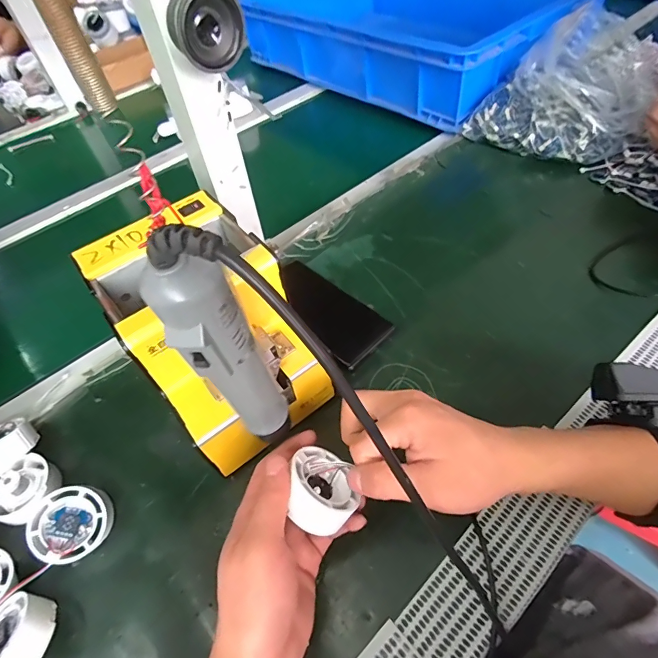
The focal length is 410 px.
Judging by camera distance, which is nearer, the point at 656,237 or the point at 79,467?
the point at 79,467

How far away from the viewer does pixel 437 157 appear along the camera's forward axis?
0.604 m

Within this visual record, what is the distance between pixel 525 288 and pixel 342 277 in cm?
20.7

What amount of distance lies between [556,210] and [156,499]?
1.812ft

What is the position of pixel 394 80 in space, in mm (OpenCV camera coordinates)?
(107, -407, 676)

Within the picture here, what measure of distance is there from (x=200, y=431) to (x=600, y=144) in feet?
2.068

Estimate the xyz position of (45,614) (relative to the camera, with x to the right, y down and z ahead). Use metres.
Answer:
(-0.199, 0.201, 0.290)

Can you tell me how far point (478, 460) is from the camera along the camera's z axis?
254mm

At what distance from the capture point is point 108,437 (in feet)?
1.307

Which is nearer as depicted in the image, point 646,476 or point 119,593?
point 646,476

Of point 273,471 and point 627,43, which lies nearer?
point 273,471

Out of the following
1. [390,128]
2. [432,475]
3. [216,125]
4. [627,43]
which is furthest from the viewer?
[390,128]

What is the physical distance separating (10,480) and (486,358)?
0.443 meters

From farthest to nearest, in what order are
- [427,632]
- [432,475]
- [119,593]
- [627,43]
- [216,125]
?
[627,43], [216,125], [119,593], [427,632], [432,475]

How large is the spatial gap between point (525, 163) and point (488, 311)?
289mm

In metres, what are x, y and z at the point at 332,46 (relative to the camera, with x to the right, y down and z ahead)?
(0.006, -0.499, 0.729)

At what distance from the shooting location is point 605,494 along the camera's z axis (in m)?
0.280

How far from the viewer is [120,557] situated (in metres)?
0.331

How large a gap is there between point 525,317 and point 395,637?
1.041 feet

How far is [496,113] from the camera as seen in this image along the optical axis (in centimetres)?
60.2

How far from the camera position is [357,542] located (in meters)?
0.319

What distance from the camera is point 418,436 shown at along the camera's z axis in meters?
0.259

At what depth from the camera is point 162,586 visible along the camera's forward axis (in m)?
0.311
